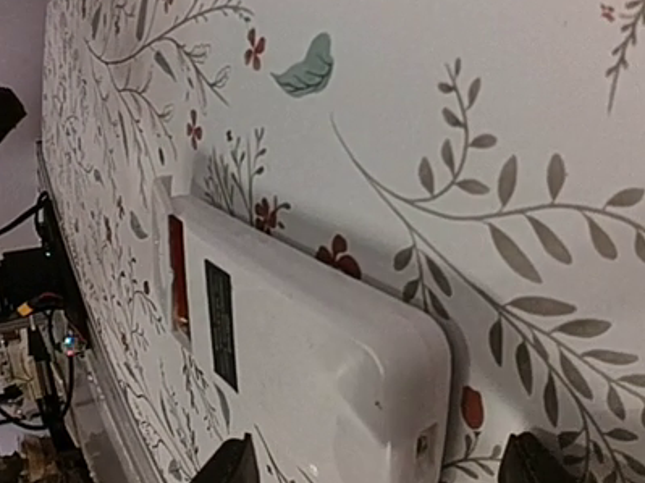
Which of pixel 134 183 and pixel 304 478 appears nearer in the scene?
pixel 304 478

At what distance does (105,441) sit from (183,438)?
0.326m

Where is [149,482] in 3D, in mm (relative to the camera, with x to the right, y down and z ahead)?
(-139, 193, 400)

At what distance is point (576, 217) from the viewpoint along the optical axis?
0.080 meters

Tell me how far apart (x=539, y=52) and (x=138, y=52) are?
217 mm

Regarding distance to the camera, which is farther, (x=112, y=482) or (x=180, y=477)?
(x=112, y=482)

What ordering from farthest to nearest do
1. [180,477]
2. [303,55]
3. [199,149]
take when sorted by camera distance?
[180,477] > [199,149] > [303,55]

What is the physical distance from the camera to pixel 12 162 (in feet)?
2.230

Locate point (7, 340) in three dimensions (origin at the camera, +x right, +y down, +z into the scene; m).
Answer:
(-0.871, 0.289, 1.351)

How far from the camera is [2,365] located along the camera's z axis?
51.18 inches

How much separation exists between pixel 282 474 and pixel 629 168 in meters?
0.161

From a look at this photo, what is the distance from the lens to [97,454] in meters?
0.656

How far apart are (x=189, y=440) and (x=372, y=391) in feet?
0.675

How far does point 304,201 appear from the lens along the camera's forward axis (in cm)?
14.3

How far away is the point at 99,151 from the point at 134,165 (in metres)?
0.084

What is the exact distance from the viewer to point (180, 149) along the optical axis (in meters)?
0.212

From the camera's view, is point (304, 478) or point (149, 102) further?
point (149, 102)

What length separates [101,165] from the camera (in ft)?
1.109

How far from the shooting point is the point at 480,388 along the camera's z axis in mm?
103

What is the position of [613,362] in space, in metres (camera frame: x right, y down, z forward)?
(0.046, 0.020, 0.078)

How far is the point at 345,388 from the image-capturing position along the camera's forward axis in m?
0.108

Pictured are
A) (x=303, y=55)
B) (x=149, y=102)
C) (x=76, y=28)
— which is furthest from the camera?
(x=76, y=28)
